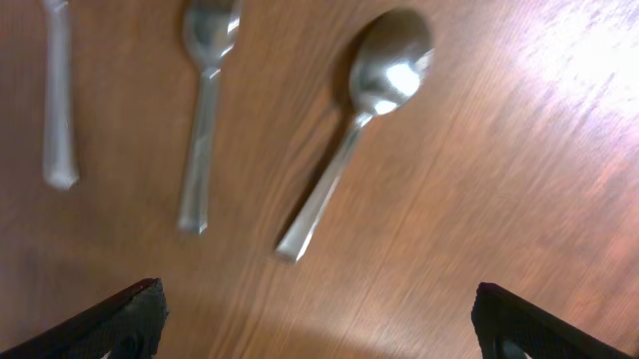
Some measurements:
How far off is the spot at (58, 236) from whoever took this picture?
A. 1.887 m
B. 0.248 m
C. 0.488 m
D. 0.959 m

B. 0.248 m

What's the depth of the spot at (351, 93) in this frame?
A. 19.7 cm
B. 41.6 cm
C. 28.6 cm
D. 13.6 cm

A. 19.7 cm

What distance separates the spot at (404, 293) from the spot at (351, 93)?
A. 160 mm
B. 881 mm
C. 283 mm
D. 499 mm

A. 160 mm

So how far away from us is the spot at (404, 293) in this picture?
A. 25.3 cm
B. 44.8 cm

A. 25.3 cm

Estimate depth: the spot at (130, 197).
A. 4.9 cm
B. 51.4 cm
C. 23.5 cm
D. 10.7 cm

C. 23.5 cm

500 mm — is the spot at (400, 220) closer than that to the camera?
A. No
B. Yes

B. Yes

